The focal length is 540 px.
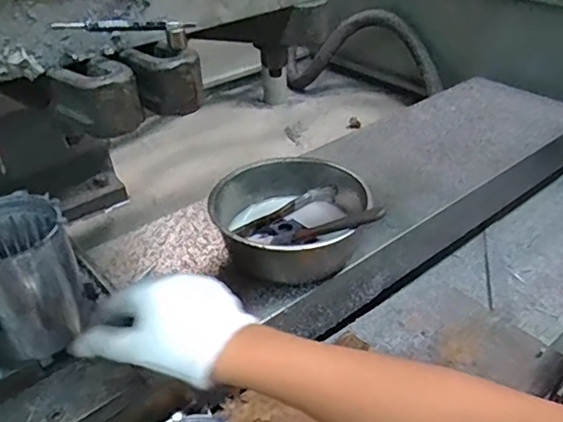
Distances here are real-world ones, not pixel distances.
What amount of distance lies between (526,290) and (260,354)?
1.634 ft

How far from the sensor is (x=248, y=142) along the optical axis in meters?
1.181

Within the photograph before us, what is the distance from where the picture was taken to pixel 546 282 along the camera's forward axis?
30.00 inches

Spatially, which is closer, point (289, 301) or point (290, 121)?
point (289, 301)

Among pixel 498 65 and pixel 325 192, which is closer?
pixel 325 192

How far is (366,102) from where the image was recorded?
1304 mm

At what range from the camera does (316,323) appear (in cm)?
65.1

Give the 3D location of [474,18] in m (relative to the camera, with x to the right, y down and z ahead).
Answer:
(0.379, -0.377, 1.059)

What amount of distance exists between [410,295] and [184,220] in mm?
315

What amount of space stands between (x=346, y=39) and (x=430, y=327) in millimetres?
899

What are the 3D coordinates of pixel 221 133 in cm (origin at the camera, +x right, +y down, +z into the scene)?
(-13.1, -17.0, 120.3)

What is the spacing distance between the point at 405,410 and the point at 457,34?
95.7cm

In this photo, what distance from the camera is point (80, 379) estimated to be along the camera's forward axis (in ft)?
1.577

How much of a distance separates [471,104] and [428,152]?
7.99 inches

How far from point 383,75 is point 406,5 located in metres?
0.180

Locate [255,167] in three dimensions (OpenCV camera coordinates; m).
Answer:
(-0.033, -0.055, 0.701)

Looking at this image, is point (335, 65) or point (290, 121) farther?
point (335, 65)

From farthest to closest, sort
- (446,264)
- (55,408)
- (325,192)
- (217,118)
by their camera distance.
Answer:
(217,118) → (446,264) → (325,192) → (55,408)

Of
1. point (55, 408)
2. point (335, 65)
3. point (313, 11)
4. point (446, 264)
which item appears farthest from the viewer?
point (335, 65)

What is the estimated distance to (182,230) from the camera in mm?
725

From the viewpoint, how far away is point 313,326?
2.132 ft

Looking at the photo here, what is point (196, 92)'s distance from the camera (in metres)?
0.280

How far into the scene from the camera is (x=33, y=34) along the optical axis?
0.252 m
